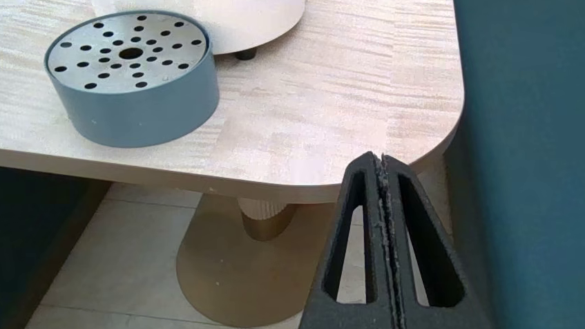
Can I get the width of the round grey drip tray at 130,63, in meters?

I'd estimate 0.111 meters.

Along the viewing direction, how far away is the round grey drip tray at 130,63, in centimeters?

Close to 33.3 centimeters.

